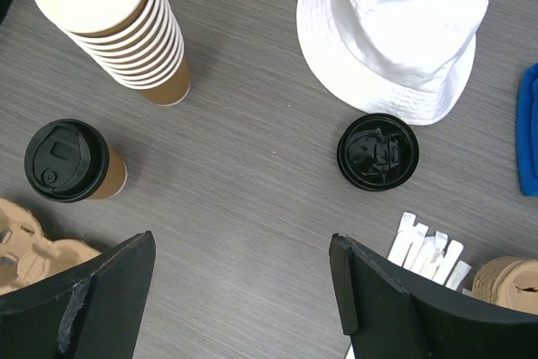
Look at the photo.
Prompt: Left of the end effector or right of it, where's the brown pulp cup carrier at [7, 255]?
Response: Left

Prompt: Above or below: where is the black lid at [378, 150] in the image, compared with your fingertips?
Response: Above

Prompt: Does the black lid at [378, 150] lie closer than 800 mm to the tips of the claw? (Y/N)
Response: Y

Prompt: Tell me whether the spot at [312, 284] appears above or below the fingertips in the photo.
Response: Below

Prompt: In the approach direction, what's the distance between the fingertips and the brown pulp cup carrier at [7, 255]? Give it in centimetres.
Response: 15 cm

